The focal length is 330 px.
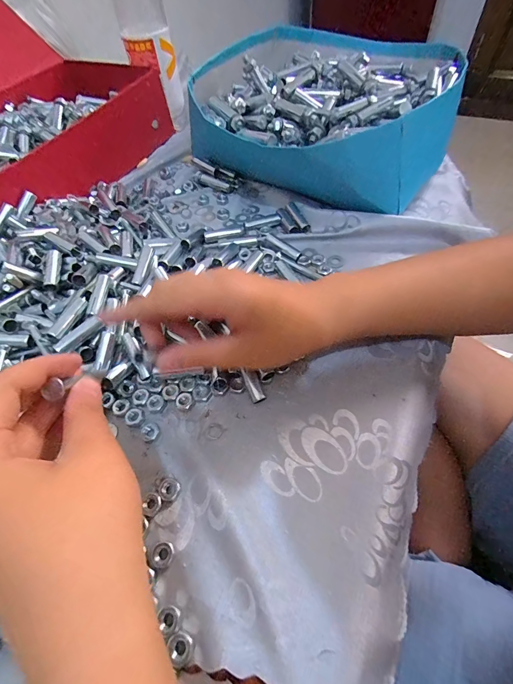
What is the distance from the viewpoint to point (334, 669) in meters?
0.167

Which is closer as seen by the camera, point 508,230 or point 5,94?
point 5,94

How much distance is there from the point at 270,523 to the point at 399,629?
3.63 inches

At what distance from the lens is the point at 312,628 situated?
0.174 metres

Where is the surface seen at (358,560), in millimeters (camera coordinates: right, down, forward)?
(58, 125, 189)

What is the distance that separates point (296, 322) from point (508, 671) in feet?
1.092

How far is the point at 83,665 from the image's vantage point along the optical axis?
10.4 cm

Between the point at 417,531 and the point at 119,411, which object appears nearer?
the point at 119,411

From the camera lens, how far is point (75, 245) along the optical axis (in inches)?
12.40

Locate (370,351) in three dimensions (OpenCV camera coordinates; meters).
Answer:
(0.091, 0.008, 0.263)

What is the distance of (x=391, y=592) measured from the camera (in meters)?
0.193

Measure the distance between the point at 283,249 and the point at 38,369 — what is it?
23.6 cm

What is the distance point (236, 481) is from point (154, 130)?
471mm

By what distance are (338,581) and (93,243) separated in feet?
1.098

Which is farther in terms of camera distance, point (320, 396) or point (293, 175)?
point (293, 175)

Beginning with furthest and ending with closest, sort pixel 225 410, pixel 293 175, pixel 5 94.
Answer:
pixel 5 94, pixel 293 175, pixel 225 410

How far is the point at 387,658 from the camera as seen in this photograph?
0.182 m

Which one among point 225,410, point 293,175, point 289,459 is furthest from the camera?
point 293,175

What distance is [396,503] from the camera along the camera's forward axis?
20.9 centimetres

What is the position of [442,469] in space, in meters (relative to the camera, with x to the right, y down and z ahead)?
(0.227, 0.155, 0.404)

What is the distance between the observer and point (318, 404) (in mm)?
244

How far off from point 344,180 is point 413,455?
0.258 m

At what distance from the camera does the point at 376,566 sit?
19.0 cm
